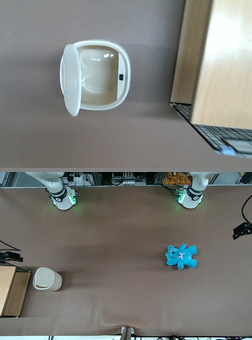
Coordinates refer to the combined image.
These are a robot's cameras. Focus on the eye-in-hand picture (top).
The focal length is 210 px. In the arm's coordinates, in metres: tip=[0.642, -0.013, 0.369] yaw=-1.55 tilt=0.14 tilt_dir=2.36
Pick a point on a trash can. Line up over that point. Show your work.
Trash can: at (96, 79)
Going straight down, the gripper lands at: (111, 84)
Error right in the picture: about -0.036 m
Error up in the picture: about 0.014 m
Picture right, in the arm's axes = (cos(yaw), sin(yaw)) = (cos(-1.55), sin(-1.55)) = (0.021, -1.000)
Picture up, in the arm's axes = (-sin(yaw), cos(yaw)) = (1.000, 0.021)
Move = error right * picture right + error up * picture up = -0.036 * (0.021, -1.000) + 0.014 * (1.000, 0.021) = (0.013, 0.036) m
Goal = tip + move = (0.642, -0.013) + (0.013, 0.036) = (0.655, 0.023) m
Distance to move = sqrt(0.013^2 + 0.036^2) = 0.038 m
Lined up before the move (within 0.02 m)? 0.038 >= 0.02, so no
